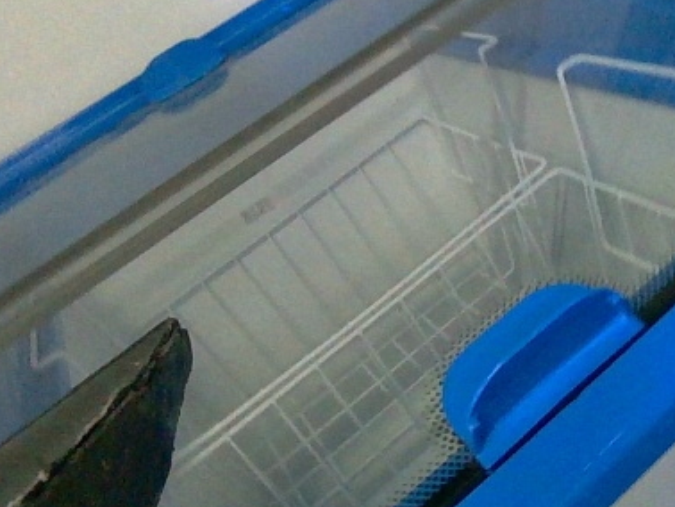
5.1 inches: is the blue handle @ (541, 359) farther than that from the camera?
yes
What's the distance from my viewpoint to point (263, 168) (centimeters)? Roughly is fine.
Roughly 44 centimeters.
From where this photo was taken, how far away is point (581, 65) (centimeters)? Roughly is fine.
I'd estimate 48 centimeters.
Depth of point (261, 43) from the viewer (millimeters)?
Maybe 629 millimeters.
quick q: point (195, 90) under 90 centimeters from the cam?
yes
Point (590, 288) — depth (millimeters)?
Roughly 255 millimeters from the viewpoint.
